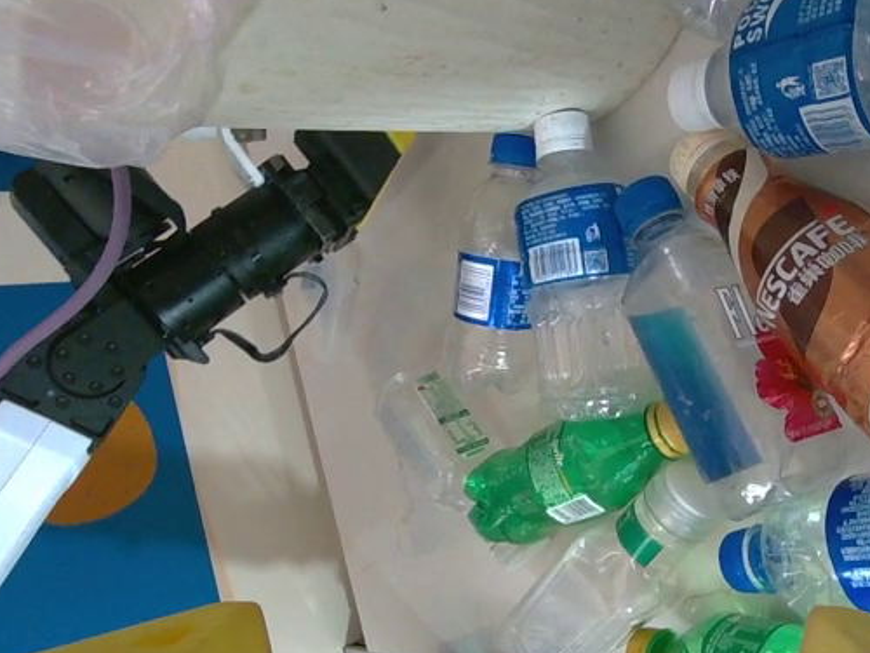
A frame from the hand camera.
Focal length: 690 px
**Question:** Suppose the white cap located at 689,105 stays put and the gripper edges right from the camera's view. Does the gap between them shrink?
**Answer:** yes

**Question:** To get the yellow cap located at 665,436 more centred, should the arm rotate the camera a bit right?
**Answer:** yes

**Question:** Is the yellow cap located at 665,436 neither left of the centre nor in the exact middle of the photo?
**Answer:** yes

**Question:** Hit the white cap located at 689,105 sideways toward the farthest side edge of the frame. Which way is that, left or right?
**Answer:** left

